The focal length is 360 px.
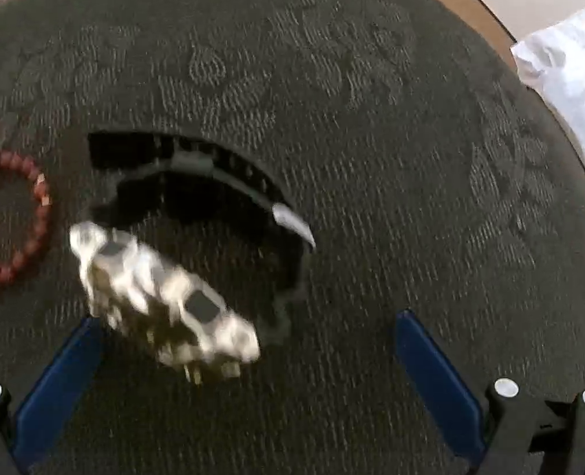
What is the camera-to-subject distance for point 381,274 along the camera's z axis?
12.6cm

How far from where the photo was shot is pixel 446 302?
12.5cm

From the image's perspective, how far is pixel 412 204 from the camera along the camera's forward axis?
0.14m

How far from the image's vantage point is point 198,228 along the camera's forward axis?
0.12m

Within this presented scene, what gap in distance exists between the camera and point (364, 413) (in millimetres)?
108

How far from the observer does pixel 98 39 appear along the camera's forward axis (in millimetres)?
156

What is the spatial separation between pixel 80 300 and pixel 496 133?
0.672 ft

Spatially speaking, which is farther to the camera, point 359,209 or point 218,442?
point 359,209

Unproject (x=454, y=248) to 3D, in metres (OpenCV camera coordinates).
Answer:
(0.066, 0.005, 0.133)

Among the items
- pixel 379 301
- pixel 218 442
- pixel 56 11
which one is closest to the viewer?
pixel 218 442

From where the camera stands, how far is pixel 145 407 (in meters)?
0.10

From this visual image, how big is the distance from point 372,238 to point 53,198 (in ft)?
0.42

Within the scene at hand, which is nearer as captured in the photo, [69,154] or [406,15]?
[69,154]

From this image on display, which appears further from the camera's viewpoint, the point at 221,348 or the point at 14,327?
the point at 14,327

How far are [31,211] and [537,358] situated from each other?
22.4 centimetres

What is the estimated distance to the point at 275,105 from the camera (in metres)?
0.15

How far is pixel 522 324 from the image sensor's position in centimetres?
12.5

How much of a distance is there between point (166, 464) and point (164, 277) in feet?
0.24

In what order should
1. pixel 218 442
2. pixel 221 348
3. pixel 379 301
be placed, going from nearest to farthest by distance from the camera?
pixel 221 348
pixel 218 442
pixel 379 301

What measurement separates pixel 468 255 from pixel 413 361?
55mm

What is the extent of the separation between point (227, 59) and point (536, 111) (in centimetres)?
18.6

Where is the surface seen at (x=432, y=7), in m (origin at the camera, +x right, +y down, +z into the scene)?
(0.104, -0.158, 0.199)

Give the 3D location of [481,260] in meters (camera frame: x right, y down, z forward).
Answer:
(0.079, 0.010, 0.133)
